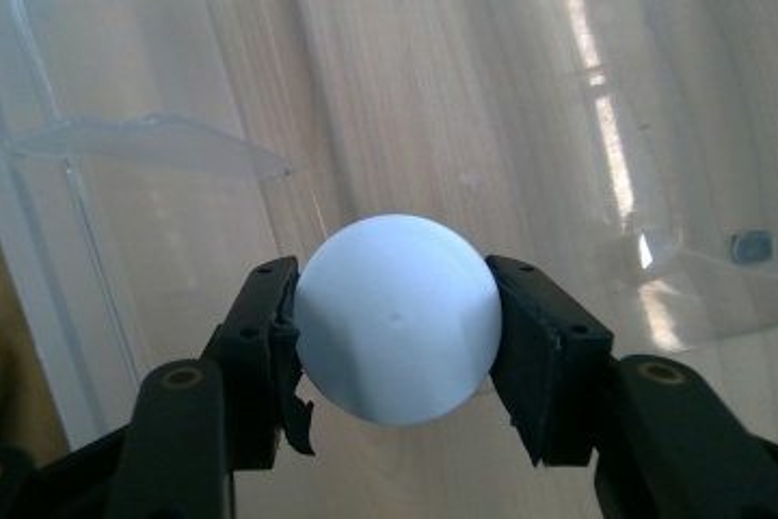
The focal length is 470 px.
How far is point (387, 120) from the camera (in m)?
0.153
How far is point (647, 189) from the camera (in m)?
0.148
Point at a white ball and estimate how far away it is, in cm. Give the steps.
Pixel: (398, 308)
Edges: (397, 215), (397, 422)
Size in pixels = 422 - 215 = 207 px
Actual size: about 3.9 cm
Distance from the camera = focal length * actual size / size in pixels = 470 * 3.9 / 207 = 8.9 cm
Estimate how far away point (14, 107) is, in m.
0.167
